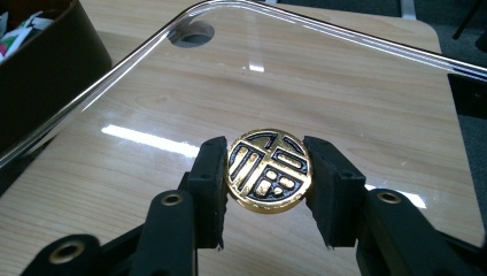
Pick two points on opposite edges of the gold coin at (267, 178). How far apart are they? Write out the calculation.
Real span ≈ 3.1 cm
Opposite edges: (265, 213), (272, 129)
Span in the image = √((272 − 265)² + (213 − 129)²) = 84 px
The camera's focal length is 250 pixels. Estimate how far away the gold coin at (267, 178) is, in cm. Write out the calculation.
Depth = focal length × real span ÷ span in the image = 250 × 3.1 ÷ 84 = 9.2 cm
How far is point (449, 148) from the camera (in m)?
0.18
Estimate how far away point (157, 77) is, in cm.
23.5
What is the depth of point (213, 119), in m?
0.20
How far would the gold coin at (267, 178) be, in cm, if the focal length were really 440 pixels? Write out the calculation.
Depth = focal length × real span ÷ span in the image = 440 × 3.1 ÷ 84 = 16.2 cm
